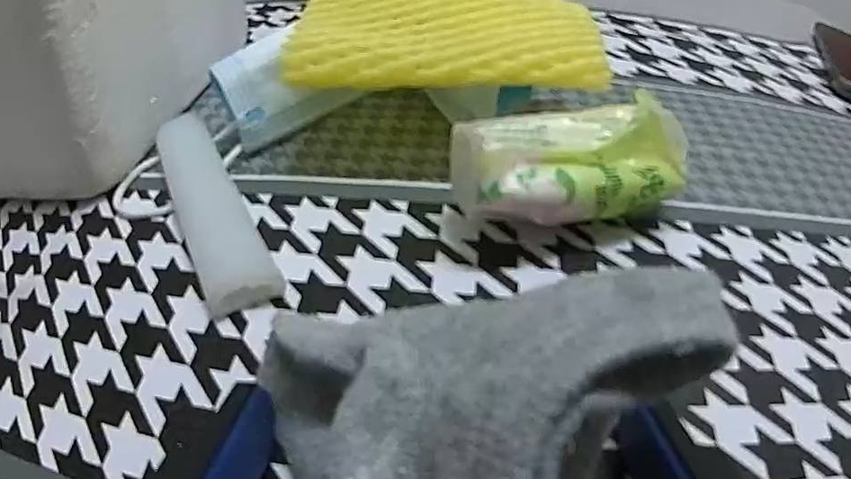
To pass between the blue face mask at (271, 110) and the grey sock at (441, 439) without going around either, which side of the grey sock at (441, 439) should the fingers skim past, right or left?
left
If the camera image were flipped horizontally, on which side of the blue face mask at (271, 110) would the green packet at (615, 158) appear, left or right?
left
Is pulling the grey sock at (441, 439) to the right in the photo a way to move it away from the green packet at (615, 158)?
no
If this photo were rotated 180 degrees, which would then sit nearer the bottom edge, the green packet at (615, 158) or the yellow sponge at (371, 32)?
the yellow sponge
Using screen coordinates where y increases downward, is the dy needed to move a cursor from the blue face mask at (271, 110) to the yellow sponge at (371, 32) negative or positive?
negative
